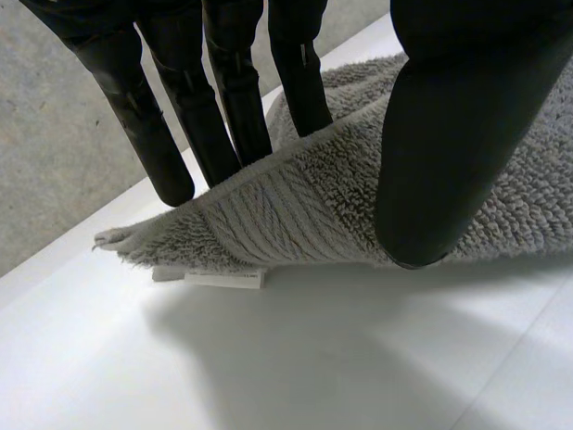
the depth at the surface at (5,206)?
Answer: 0.481 meters
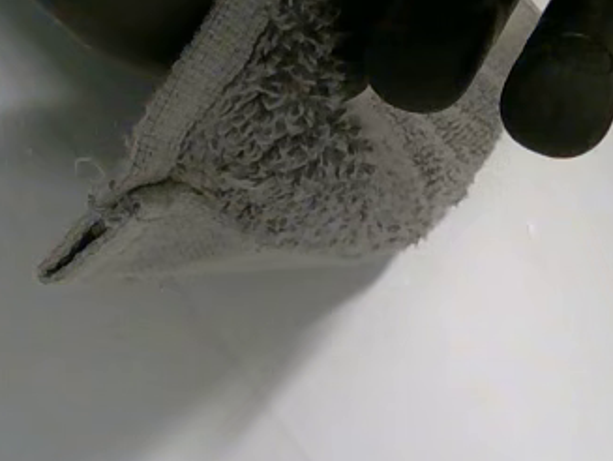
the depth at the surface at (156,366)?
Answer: 0.171 meters
